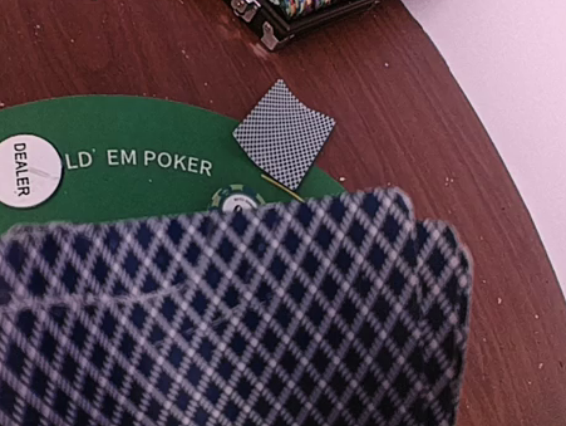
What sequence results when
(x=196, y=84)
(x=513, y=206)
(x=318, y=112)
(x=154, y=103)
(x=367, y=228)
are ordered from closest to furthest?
(x=367, y=228) → (x=154, y=103) → (x=196, y=84) → (x=318, y=112) → (x=513, y=206)

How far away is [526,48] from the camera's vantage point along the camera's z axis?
44.2 cm

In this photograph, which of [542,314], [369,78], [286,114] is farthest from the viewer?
[542,314]

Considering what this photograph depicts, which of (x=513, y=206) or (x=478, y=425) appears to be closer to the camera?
(x=478, y=425)

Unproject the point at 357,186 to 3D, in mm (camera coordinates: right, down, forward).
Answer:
(62, -22, 352)

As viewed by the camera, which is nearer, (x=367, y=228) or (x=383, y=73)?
(x=367, y=228)

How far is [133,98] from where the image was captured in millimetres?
273

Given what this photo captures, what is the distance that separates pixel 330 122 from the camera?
35.3 cm

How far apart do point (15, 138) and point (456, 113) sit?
0.463 m

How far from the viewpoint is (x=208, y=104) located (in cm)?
30.5

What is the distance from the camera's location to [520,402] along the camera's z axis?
1.234 feet

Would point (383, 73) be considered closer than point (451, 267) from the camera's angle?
No

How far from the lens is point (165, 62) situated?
29.9 cm

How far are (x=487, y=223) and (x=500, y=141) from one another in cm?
14.2

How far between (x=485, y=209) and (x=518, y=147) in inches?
4.93

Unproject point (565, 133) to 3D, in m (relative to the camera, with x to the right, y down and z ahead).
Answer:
(0.350, -0.100, 0.443)

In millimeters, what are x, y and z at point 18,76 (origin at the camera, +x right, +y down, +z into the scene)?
(-176, -94, 237)

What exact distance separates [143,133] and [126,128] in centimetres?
1.2

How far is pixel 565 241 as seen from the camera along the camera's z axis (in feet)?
1.581

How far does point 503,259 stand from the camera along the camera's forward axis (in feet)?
1.425

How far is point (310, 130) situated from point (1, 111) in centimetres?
22.9

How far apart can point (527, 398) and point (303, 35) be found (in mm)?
447

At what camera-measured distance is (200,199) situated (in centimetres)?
27.3
